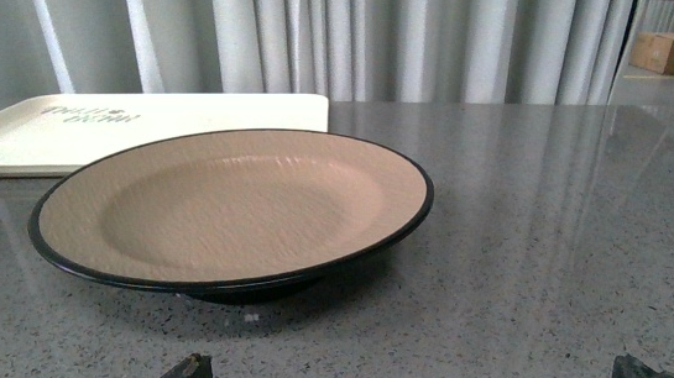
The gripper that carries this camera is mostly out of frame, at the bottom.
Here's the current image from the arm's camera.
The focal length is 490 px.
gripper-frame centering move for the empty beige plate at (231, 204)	Left by 9.6 centimeters and down by 6.4 centimeters
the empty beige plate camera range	33.0 centimeters
